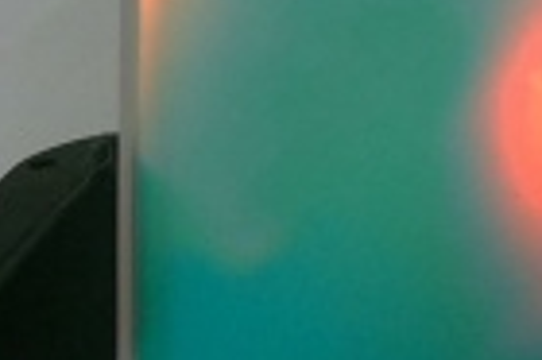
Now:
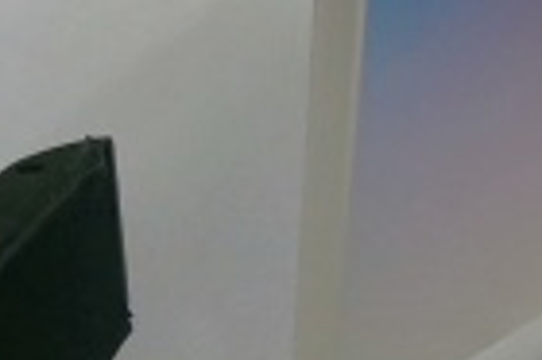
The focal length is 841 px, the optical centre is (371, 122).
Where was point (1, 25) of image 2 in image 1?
out of view
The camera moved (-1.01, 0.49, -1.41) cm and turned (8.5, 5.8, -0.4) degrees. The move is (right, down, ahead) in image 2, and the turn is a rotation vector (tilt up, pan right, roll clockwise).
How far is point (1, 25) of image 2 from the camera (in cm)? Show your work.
Match in image 1: out of view, so can't triangulate
Depth ≈ 28.6 cm
